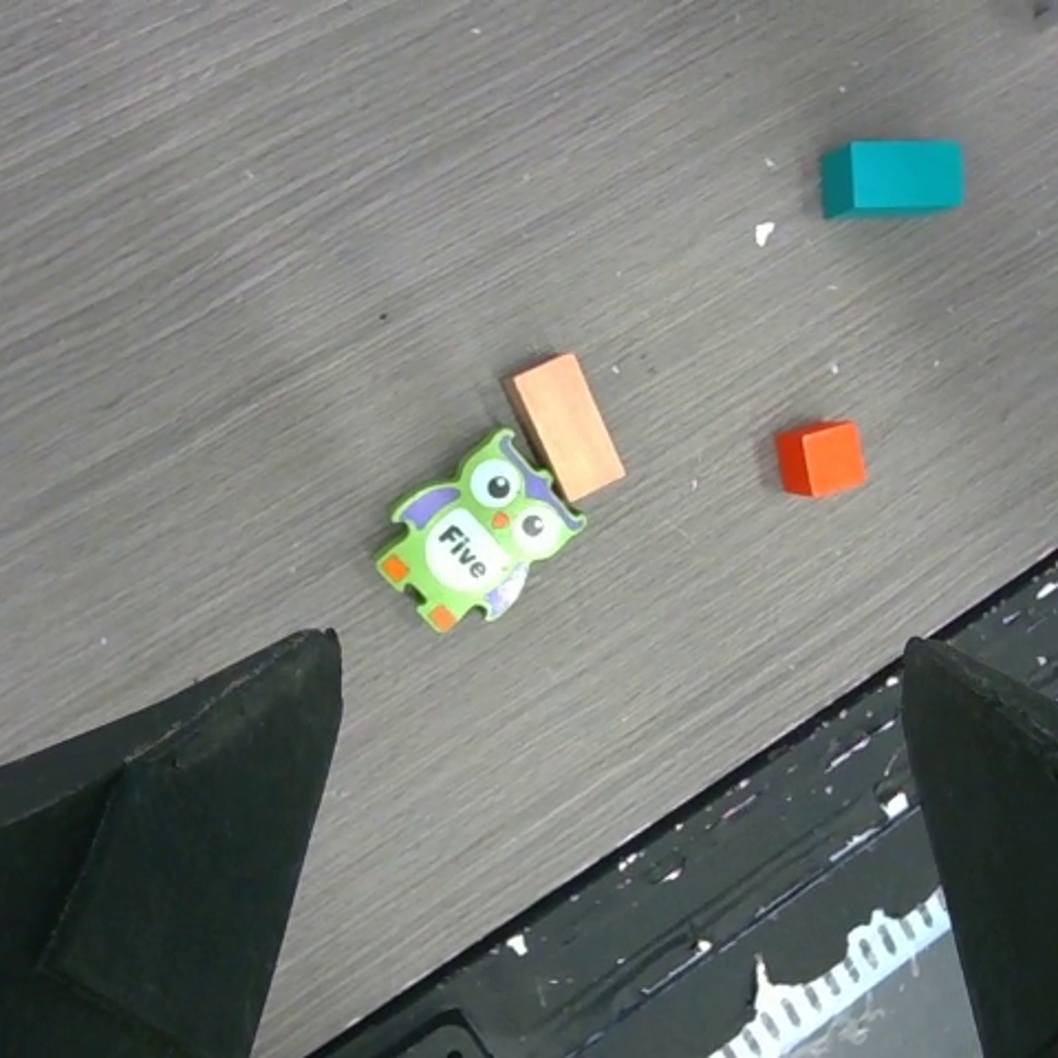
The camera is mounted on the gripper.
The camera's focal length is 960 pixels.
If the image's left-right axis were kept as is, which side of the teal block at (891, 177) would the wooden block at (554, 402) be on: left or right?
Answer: Left
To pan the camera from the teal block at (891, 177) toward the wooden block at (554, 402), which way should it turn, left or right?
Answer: Left
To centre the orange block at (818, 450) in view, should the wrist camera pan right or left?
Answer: Right
